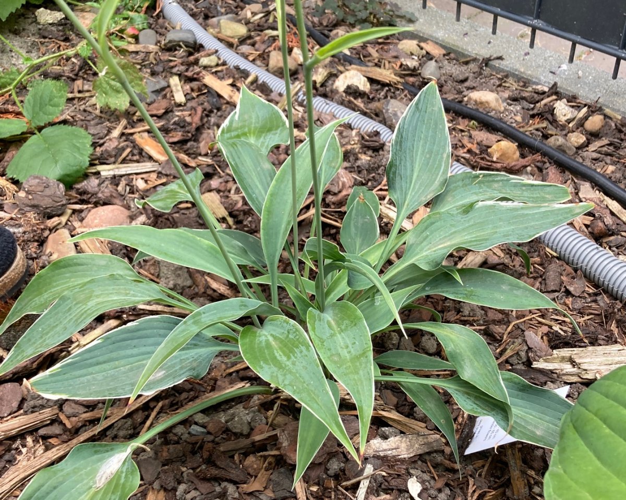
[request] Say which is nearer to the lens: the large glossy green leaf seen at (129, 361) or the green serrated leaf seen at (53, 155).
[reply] the large glossy green leaf
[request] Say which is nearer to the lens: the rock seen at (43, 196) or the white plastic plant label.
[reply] the white plastic plant label
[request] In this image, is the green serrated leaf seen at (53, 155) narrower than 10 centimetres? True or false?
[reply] True
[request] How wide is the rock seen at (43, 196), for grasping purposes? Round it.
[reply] Around 5 centimetres across.
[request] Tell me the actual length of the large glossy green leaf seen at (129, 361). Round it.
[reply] around 15 centimetres
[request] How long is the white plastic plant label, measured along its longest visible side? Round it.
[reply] It measures roughly 10 centimetres.
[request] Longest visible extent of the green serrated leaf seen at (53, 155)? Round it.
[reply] Looks like 9 centimetres.
